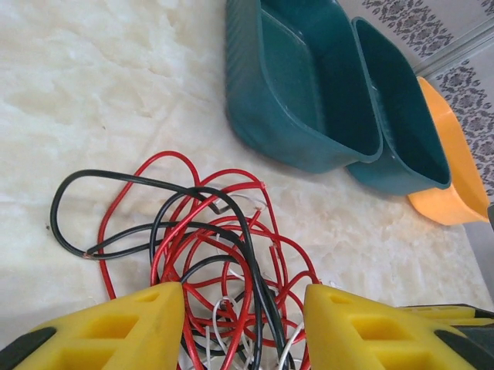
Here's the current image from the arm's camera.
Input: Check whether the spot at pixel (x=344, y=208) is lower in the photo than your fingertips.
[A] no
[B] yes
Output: [A] no
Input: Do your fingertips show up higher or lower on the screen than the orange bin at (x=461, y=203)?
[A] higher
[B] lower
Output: [B] lower
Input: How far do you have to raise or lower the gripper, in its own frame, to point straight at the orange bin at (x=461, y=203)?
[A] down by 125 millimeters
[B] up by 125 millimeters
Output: [A] down by 125 millimeters
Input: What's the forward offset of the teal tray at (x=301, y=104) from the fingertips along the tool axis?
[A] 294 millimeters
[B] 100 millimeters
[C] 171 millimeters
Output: [A] 294 millimeters
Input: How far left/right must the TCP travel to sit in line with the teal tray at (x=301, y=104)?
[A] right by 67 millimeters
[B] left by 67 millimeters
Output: [A] right by 67 millimeters
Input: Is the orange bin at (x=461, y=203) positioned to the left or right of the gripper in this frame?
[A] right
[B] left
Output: [A] right
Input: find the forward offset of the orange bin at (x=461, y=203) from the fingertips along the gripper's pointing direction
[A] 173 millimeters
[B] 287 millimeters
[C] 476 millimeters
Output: [B] 287 millimeters
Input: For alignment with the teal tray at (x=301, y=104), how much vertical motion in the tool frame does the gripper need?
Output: Up by 3 millimeters
